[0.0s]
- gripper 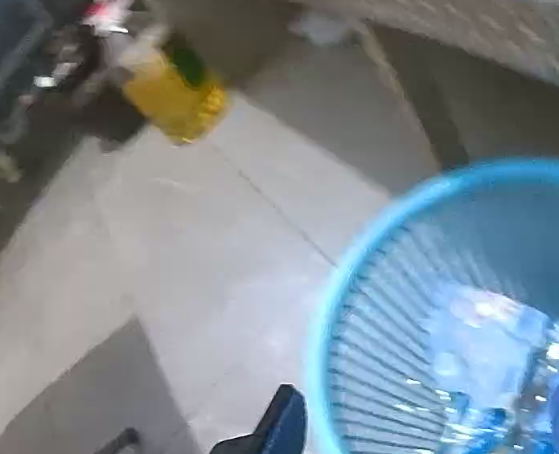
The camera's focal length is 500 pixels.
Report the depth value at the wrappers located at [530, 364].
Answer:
It's about 287 mm away.
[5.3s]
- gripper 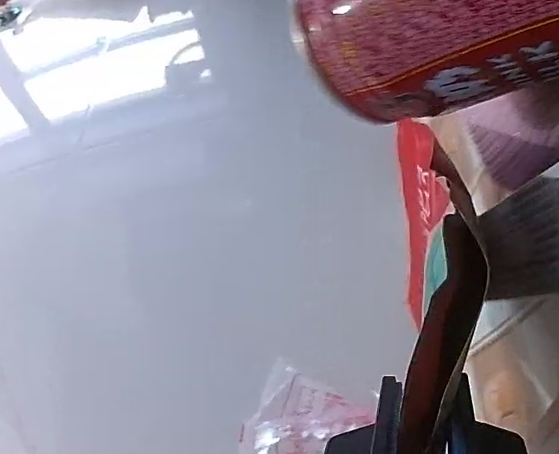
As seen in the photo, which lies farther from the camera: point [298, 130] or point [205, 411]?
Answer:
I think point [298, 130].
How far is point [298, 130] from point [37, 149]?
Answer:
The distance is about 374 mm.
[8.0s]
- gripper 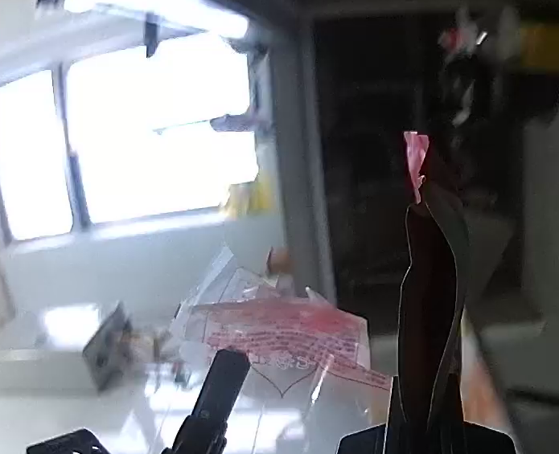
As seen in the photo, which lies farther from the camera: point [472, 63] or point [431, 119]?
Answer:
Point [431, 119] lies farther out.
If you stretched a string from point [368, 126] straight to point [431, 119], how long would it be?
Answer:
They're about 200 mm apart.
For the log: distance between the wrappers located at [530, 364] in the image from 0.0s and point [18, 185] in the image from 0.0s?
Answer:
Roughly 1634 mm in a straight line.
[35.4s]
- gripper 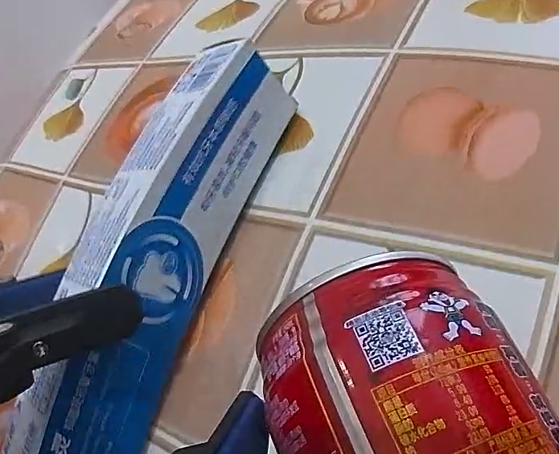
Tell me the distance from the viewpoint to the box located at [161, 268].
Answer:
177 mm from the camera.
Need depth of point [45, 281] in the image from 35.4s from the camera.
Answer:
About 184 mm.
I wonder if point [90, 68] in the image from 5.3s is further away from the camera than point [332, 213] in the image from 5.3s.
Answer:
yes
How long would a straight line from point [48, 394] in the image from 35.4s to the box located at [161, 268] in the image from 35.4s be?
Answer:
They're about 61 mm apart.
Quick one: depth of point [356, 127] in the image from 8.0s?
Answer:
Roughly 1528 mm.
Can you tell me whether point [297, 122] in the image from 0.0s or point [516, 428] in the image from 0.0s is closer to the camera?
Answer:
Should be point [516, 428] in the image from 0.0s.
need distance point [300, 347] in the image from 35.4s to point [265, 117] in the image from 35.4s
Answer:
Around 127 mm, point to point.
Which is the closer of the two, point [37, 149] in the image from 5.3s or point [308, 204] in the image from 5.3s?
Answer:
That would be point [308, 204] in the image from 5.3s.
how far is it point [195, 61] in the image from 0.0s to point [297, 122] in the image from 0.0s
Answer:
279 mm or so.
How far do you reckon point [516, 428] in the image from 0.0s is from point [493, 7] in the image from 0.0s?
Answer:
The distance is about 270 mm.
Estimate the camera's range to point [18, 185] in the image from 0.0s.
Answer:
I'd estimate 1504 mm.
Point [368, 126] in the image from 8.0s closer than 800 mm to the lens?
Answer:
no
